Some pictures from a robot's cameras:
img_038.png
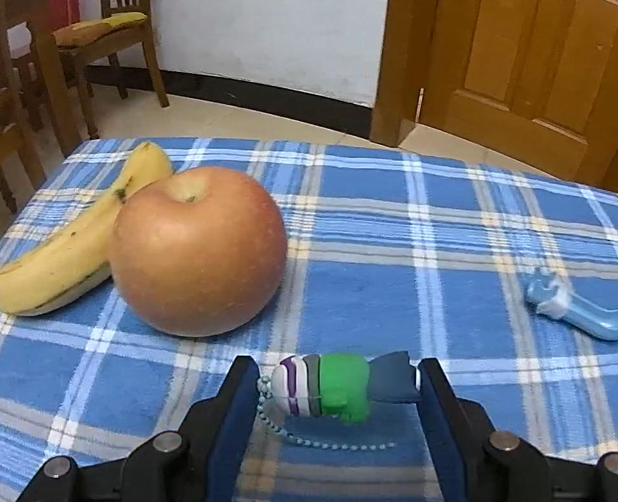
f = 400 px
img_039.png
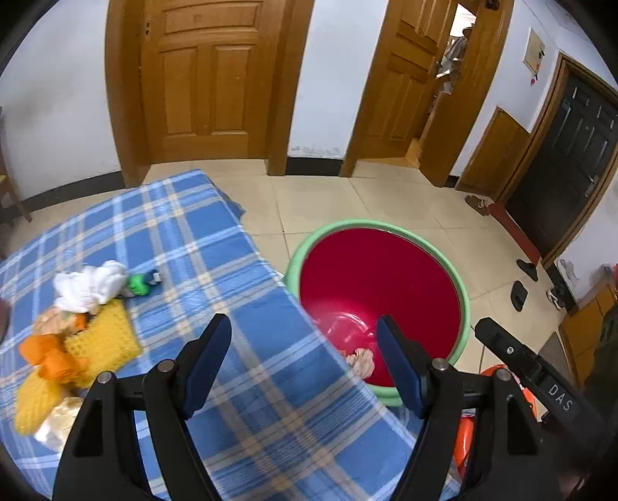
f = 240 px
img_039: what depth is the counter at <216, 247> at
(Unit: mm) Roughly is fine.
243 mm.

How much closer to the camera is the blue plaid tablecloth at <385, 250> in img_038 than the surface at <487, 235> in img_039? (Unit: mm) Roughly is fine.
1198 mm.

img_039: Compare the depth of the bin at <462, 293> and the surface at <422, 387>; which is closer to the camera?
The surface at <422, 387>.

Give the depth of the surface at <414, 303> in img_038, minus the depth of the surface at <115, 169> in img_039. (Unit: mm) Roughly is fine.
-785 mm.

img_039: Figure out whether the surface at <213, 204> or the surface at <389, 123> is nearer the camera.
The surface at <213, 204>.

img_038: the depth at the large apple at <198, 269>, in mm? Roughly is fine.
129 mm.

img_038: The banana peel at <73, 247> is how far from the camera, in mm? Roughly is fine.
158 mm.

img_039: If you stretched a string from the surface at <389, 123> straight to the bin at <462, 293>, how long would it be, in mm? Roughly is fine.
1715 mm.

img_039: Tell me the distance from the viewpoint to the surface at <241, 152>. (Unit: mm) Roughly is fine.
1368 mm.

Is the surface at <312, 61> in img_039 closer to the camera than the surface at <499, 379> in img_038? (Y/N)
N.

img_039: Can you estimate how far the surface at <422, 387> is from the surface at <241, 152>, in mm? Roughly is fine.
1544 mm.

